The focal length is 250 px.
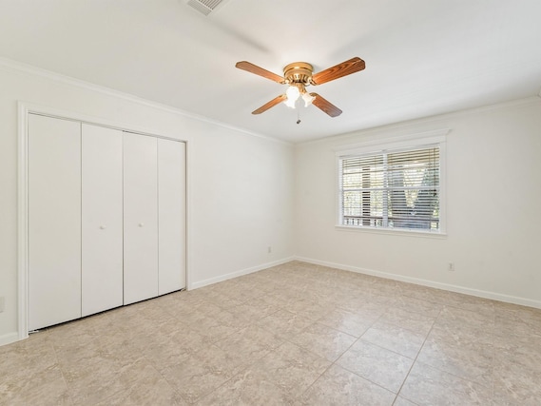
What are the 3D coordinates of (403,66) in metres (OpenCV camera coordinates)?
(1.18, -1.21, 2.16)

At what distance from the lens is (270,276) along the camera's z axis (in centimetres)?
410

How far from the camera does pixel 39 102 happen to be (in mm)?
2431

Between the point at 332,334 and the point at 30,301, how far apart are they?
280 centimetres

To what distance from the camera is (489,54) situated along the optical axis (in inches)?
77.5

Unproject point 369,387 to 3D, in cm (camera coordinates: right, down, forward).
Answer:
(66, 122, 163)

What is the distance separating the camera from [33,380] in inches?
70.6

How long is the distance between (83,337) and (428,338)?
3.11 meters

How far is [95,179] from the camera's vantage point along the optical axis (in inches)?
109

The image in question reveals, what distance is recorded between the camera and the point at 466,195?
3.20 metres

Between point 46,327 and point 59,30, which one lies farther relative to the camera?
point 46,327

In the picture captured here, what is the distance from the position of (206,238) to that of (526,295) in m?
4.08

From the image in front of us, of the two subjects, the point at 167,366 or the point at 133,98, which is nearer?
the point at 167,366

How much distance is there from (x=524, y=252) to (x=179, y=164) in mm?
4423

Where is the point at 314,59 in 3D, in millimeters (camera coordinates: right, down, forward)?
(374, -1207, 2085)

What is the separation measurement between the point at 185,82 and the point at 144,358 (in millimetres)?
2512

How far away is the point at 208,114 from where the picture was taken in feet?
11.6

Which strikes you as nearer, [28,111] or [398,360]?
[398,360]

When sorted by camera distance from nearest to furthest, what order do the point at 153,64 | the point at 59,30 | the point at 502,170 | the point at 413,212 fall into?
the point at 59,30 < the point at 153,64 < the point at 502,170 < the point at 413,212

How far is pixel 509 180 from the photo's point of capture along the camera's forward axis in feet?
9.51

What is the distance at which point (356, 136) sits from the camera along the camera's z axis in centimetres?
428

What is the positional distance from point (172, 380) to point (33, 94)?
276 centimetres

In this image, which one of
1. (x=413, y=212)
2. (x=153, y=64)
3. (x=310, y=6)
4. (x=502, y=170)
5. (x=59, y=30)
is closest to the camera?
(x=310, y=6)
